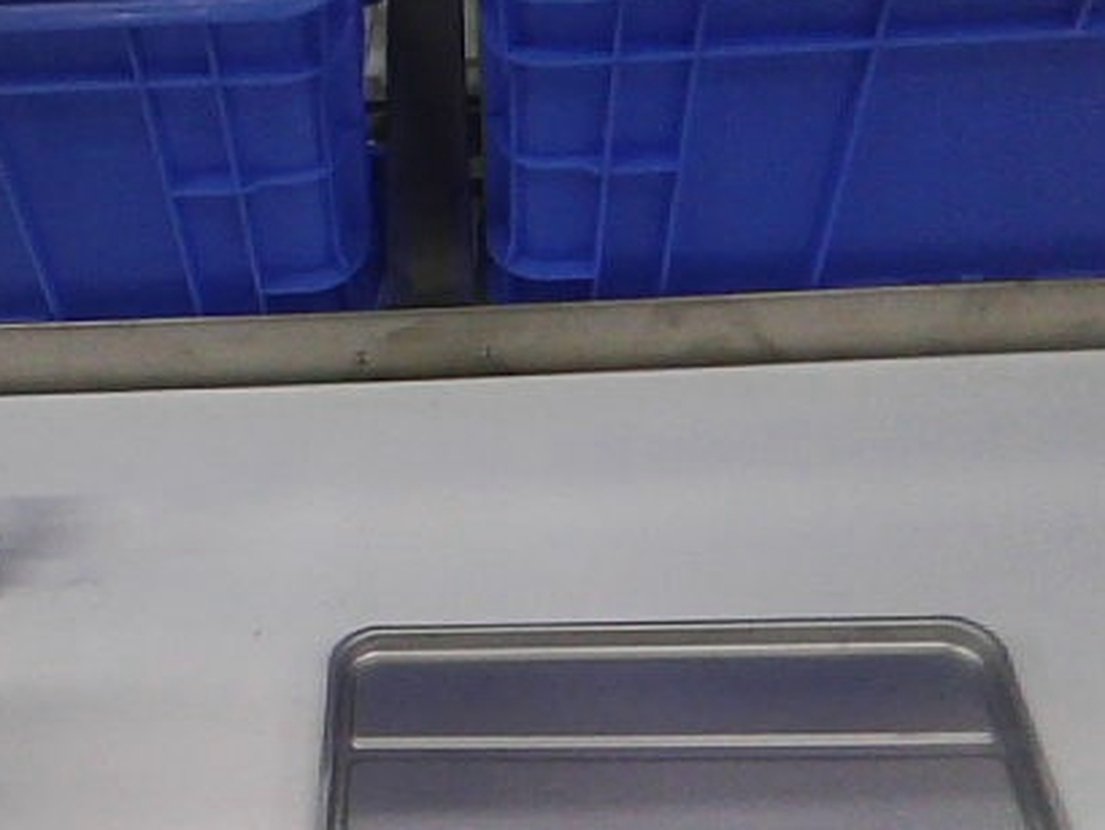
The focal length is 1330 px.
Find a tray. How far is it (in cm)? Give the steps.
Position in the image: (711, 817)
Edge pixels: (322, 820), (1063, 820)
Apparent size = 1063 - 322 = 741 px
True size ~ 23.0 cm
Depth = focal length * true size / apparent size = 1330 * 23.0 / 741 = 41.3 cm
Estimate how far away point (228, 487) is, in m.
0.56
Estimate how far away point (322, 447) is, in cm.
57.0
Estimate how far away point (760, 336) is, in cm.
57.5
